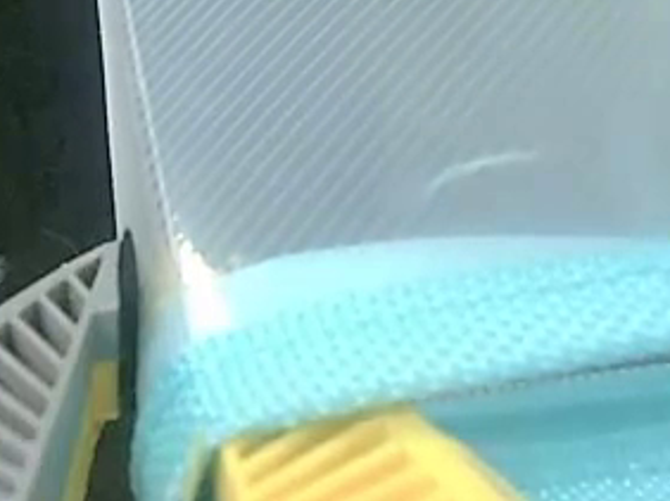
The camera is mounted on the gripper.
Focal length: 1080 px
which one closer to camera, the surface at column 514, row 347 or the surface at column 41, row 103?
surface at column 514, row 347

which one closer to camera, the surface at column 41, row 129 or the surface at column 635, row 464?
surface at column 635, row 464

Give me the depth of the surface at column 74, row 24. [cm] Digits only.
24.3

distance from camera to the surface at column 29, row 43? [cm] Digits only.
24.2

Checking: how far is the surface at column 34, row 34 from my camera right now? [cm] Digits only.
24.2

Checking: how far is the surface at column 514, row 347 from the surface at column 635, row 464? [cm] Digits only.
3.0

